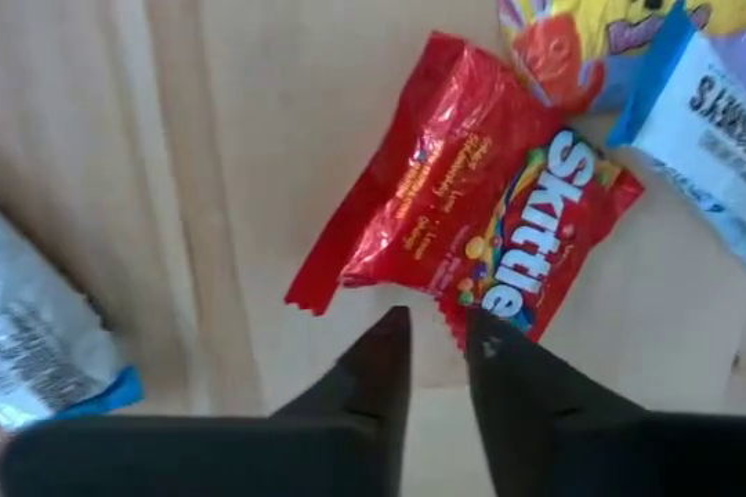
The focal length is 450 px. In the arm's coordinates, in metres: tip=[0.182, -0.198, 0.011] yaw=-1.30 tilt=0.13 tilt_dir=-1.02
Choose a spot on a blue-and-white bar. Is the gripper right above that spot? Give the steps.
Blue-and-white bar: pixel (731, 131)
Spot straight below the gripper: (437, 317)
Error right in the picture ≈ 0.074 m
Error up in the picture ≈ 0.046 m
Picture right, in the arm's axes = (cos(yaw), sin(yaw)) = (cos(-1.30), sin(-1.30)) = (0.267, -0.964)
Picture up, in the arm's axes = (-sin(yaw), cos(yaw)) = (0.964, 0.267)
Move = error right × picture right + error up × picture up = 0.074 × (0.267, -0.964) + 0.046 × (0.964, 0.267) = (0.064, -0.059) m
Goal = tip + move = (0.182, -0.198) + (0.064, -0.059) = (0.246, -0.257) m
Length of the move = √(0.064² + (-0.059)²) = 0.087 m
Lined up (within 0.02 m)? 0.087 ≥ 0.02, so no
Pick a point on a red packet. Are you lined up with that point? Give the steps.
Red packet: pixel (469, 222)
Spot straight below the gripper: (437, 317)
Error right in the picture ≈ 0.008 m
Error up in the picture ≈ 0.025 m
Picture right, in the arm's axes = (cos(yaw), sin(yaw)) = (cos(-1.30), sin(-1.30)) = (0.267, -0.964)
Picture up, in the arm's axes = (-sin(yaw), cos(yaw)) = (0.964, 0.267)
Move = error right × picture right + error up × picture up = 0.008 × (0.267, -0.964) + 0.025 × (0.964, 0.267) = (0.026, -0.001) m
Goal = tip + move = (0.182, -0.198) + (0.026, -0.001) = (0.208, -0.199) m
Length of the move = √(0.026² + (-0.001)²) = 0.026 m
Lined up (within 0.02 m)? 0.026 ≥ 0.02, so no
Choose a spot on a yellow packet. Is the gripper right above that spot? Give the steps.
Yellow packet: pixel (620, 35)
Spot straight below the gripper: (437, 317)
Error right in the picture ≈ 0.046 m
Error up in the picture ≈ 0.069 m
Picture right, in the arm's axes = (cos(yaw), sin(yaw)) = (cos(-1.30), sin(-1.30)) = (0.267, -0.964)
Picture up, in the arm's axes = (-sin(yaw), cos(yaw)) = (0.964, 0.267)
Move = error right × picture right + error up × picture up = 0.046 × (0.267, -0.964) + 0.069 × (0.964, 0.267) = (0.079, -0.026) m
Goal = tip + move = (0.182, -0.198) + (0.079, -0.026) = (0.261, -0.224) m
Length of the move = √(0.079² + (-0.026)²) = 0.083 m
Lined up (within 0.02 m)? 0.083 ≥ 0.02, so no
